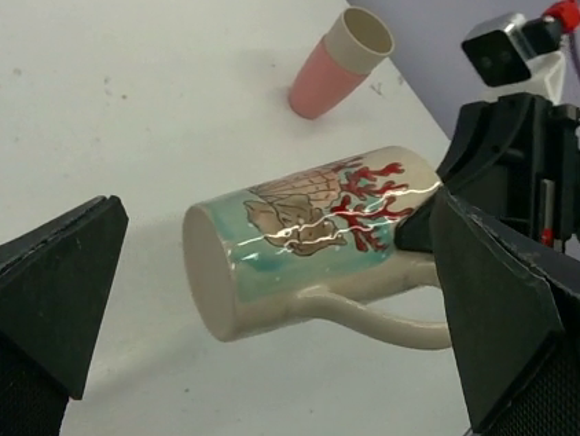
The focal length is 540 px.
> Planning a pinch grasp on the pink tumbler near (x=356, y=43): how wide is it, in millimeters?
roughly 73 mm
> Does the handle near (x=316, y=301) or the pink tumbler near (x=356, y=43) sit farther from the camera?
the pink tumbler
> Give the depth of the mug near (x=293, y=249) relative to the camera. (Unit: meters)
roughly 0.26 m
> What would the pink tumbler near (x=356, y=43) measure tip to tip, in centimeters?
roughly 16 cm
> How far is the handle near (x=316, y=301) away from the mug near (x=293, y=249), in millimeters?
roughly 28 mm
